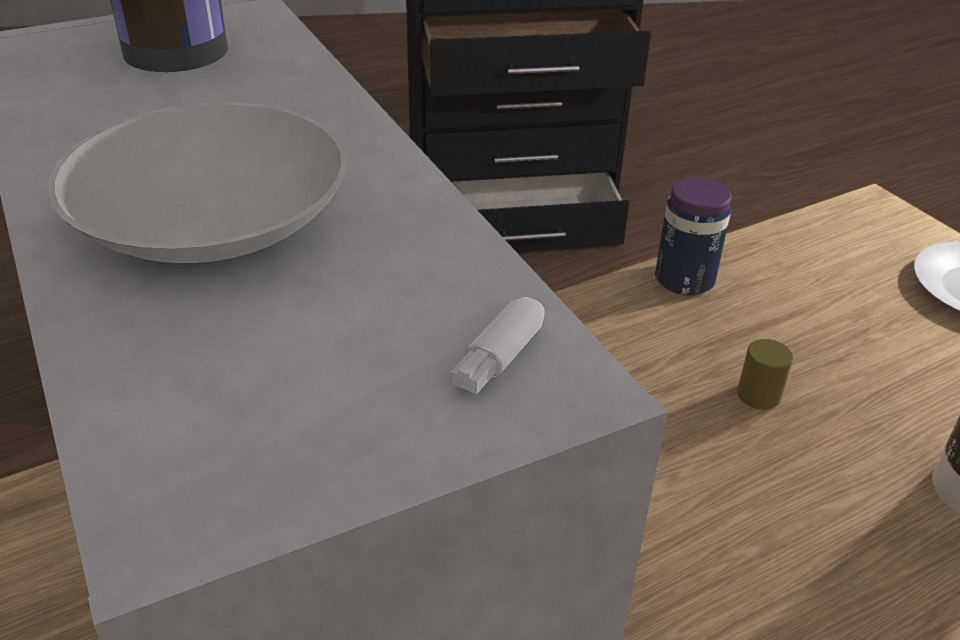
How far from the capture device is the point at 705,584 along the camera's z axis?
0.846m

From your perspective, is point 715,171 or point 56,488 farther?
point 715,171

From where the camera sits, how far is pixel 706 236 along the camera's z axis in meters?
1.119

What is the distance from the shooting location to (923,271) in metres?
1.206

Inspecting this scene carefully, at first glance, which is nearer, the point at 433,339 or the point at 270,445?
the point at 270,445

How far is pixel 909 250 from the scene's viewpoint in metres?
1.269

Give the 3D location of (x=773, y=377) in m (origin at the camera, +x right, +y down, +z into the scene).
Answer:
(0.306, 0.060, 0.992)

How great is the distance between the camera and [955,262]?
1237 millimetres

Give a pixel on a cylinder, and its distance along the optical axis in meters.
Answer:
(764,374), 0.992 meters

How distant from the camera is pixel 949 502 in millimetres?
920

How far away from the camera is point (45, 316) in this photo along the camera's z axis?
0.405m

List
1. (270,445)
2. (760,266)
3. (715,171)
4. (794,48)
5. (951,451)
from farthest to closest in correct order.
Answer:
1. (794,48)
2. (715,171)
3. (760,266)
4. (951,451)
5. (270,445)

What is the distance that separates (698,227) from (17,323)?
5.713 ft

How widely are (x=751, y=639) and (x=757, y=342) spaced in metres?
0.330

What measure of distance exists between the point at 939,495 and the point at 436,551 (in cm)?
75.1

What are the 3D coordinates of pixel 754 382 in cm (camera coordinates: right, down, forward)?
(29.0, 6.6, 100.4)

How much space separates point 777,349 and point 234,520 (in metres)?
0.792

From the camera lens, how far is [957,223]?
265.2 centimetres
